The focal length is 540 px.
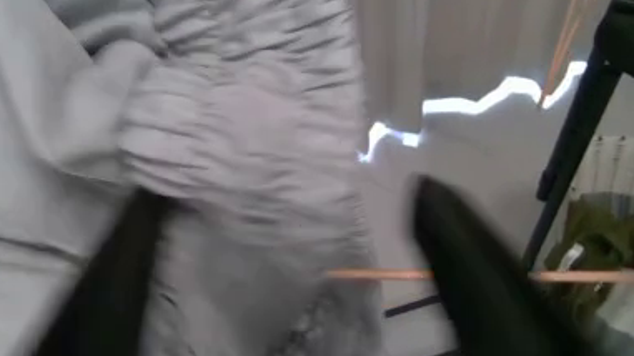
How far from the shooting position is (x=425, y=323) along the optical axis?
135.0 centimetres

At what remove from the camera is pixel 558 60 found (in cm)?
171.2

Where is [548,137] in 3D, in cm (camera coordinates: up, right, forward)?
(11.7, 67.1, 169.2)

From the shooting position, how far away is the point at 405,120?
1697 millimetres

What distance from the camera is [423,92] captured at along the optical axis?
1.65 m

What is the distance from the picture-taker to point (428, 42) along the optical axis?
1541 mm

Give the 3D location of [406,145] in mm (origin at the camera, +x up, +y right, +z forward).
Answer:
(98, 270, 1722)

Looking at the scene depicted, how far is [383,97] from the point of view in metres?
1.63

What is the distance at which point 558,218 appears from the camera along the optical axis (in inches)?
40.79

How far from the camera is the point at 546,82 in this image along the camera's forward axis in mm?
1789

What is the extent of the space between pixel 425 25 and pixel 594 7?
19.52 inches

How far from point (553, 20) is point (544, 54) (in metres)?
0.12

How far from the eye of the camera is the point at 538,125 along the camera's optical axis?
172.8 centimetres

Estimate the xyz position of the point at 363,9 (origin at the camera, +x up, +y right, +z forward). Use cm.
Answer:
(41.0, 10.8, 136.0)
